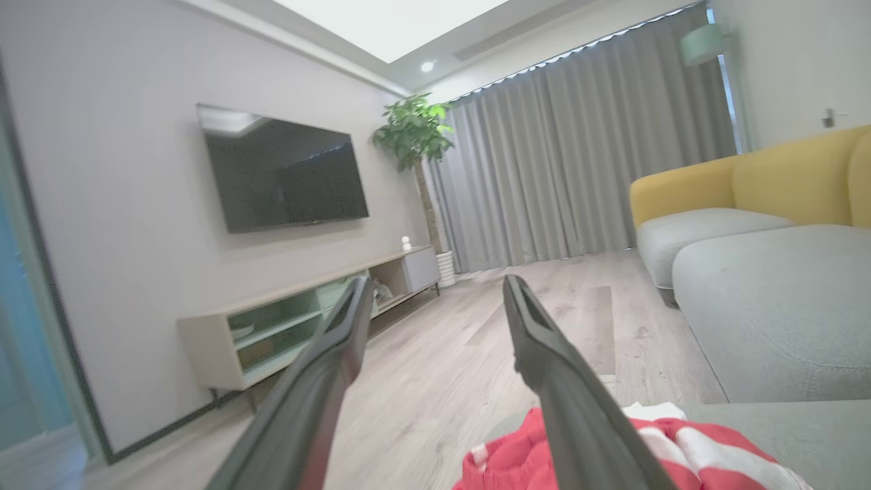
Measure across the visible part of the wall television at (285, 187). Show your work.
True size: about 74.0 cm
Opposite edges: (277, 118), (290, 226)
Apparent size = sqrt((290 - 277)^2 + (226 - 118)^2) = 109 px
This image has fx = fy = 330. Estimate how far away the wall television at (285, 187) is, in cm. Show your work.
Distance from the camera = focal length * true size / apparent size = 330 * 74.0 / 109 = 224.0 cm
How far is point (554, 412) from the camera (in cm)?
7.2
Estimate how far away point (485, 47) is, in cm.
344.5
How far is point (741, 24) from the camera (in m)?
2.291
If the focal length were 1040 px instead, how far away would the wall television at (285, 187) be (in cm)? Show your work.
Distance from the camera = focal length * true size / apparent size = 1040 * 74.0 / 109 = 706.1 cm
